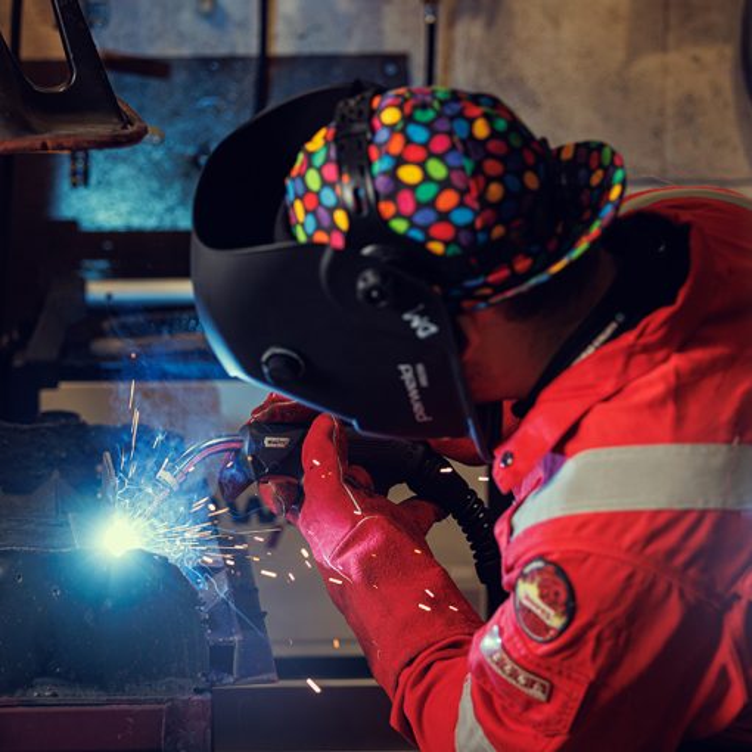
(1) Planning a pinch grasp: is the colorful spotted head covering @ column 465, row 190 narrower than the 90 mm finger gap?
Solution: No
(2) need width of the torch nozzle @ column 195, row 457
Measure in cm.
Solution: 1.7
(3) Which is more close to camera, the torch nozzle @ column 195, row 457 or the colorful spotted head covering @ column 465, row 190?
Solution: colorful spotted head covering
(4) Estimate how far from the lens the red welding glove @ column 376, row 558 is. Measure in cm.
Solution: 143.5
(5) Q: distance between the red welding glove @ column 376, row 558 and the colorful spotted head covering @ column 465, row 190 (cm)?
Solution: 37.6
